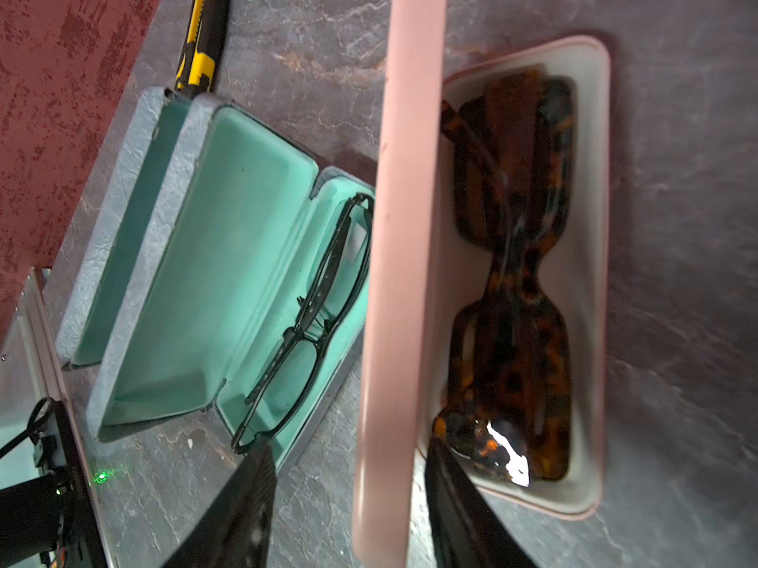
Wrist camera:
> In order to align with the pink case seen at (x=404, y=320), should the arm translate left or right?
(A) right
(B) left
(A) right
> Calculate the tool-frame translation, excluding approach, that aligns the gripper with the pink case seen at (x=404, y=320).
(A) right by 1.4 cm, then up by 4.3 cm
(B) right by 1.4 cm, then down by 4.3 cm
(A) right by 1.4 cm, then up by 4.3 cm
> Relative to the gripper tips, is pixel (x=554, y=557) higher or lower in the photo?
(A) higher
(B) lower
(B) lower
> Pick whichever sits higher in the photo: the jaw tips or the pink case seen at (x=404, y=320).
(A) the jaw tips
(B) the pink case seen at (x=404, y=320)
(B) the pink case seen at (x=404, y=320)
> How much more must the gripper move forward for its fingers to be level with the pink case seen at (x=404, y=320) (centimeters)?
0.5 cm
